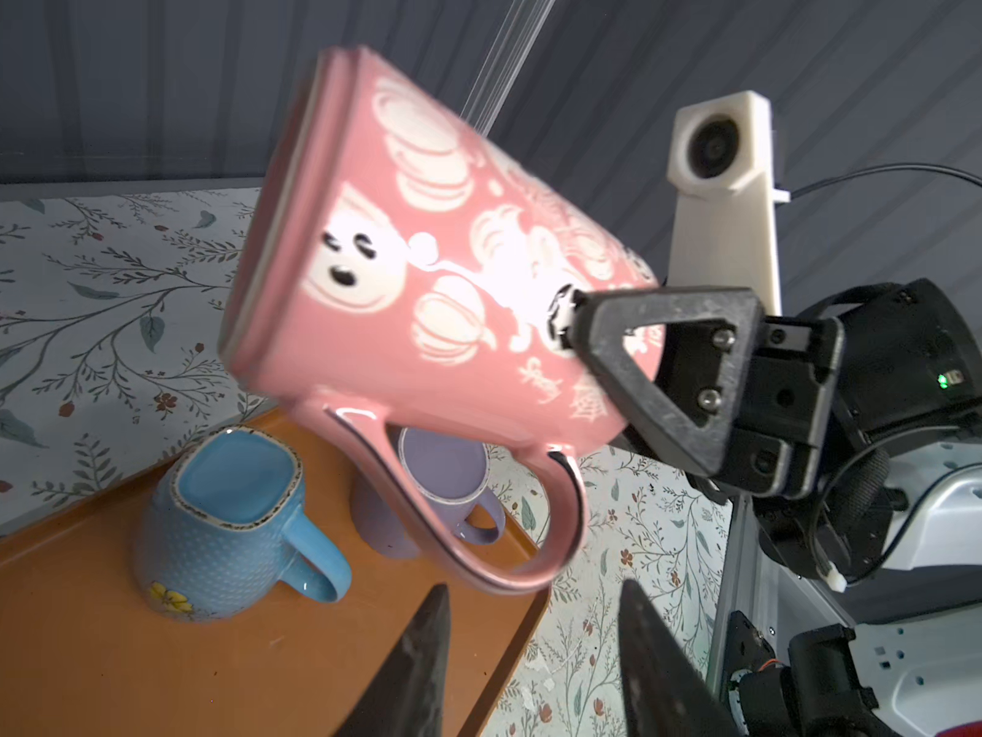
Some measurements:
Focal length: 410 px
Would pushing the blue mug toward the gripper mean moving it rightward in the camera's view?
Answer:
Yes.
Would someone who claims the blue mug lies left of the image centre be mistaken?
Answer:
No.
